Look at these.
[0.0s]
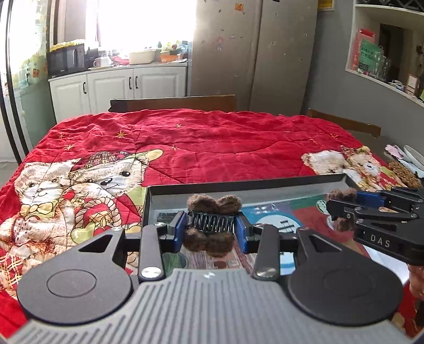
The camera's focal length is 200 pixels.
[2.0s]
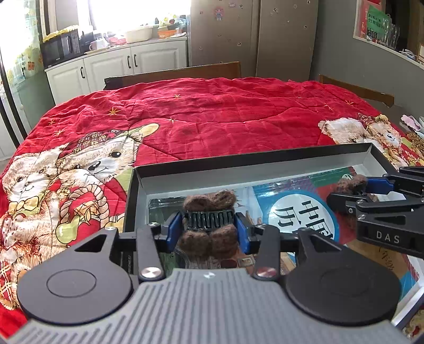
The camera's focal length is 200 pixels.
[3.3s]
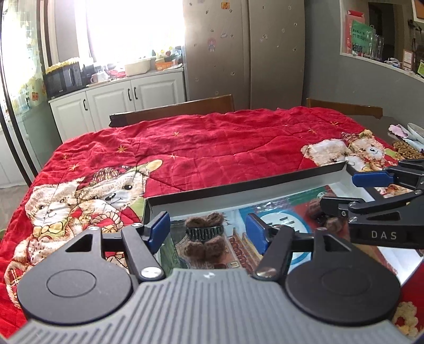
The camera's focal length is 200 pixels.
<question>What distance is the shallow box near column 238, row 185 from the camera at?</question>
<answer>25.6 cm</answer>
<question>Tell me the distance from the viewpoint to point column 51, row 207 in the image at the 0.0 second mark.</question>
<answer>21.9 cm</answer>
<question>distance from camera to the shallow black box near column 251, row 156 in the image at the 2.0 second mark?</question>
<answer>19.9 cm</answer>
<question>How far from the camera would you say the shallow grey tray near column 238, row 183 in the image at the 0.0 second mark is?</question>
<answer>25.1 cm</answer>
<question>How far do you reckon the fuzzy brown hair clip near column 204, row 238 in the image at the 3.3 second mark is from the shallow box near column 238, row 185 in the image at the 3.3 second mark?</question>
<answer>9.2 cm</answer>
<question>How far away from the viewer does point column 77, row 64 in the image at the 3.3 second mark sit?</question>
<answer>127.3 cm</answer>
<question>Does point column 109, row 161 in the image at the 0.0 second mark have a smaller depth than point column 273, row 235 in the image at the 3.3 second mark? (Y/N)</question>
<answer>N</answer>
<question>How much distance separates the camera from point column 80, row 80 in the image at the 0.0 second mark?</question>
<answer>135.1 cm</answer>
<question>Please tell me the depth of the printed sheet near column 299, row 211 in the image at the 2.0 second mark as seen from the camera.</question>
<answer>18.0 cm</answer>
